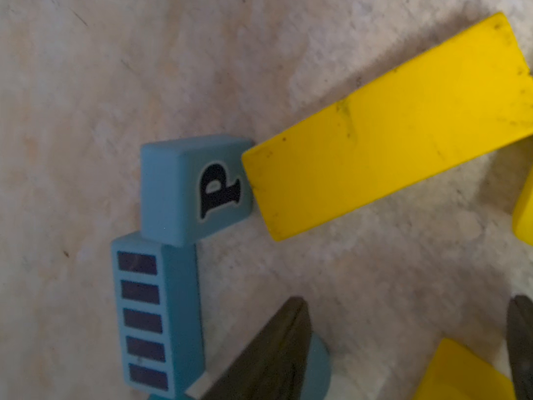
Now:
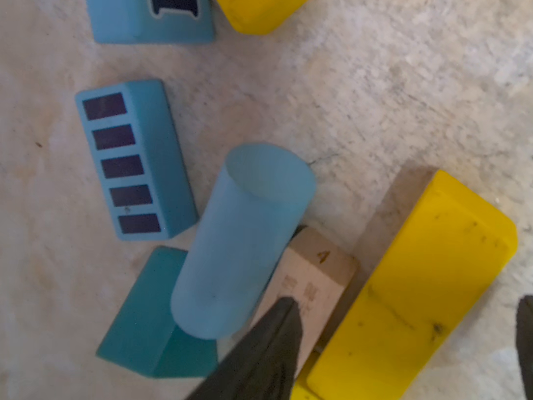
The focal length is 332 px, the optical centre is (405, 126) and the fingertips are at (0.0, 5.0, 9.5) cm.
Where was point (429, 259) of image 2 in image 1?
out of view
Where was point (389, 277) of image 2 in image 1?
out of view
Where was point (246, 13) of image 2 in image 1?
[285, 229]
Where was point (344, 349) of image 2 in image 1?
out of view
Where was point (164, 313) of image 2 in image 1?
out of view
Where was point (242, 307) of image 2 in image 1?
out of view
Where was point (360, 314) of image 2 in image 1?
out of view
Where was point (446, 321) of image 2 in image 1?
out of view
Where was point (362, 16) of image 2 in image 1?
[394, 236]
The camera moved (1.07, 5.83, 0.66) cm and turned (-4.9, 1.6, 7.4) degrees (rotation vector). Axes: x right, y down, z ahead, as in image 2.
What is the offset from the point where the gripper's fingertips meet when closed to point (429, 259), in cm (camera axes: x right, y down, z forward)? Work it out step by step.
Match in image 1: out of view, so can't triangulate
Depth by eye ≈ 9.9 cm
Right of the camera ≈ 0.7 cm
Down from the camera ≈ 3.7 cm
Offset = (right, down, depth) - fingertips = (0.7, 3.7, 9.9) - (0.0, 5.0, 9.5) = (0.7, -1.3, 0.4) cm
If I closed now, would that point be between the fingertips? maybe
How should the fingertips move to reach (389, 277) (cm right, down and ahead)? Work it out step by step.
Match in image 1: out of view, so can't triangulate
Depth by eye ≈ 10.4 cm
Right of the camera ≈ -0.5 cm
Down from the camera ≈ 4.4 cm
Offset = (right, down, depth) - fingertips = (-0.5, 4.4, 10.4) - (0.0, 5.0, 9.5) = (-0.5, -0.6, 0.9) cm
If I closed now, would that point be between the fingertips? maybe
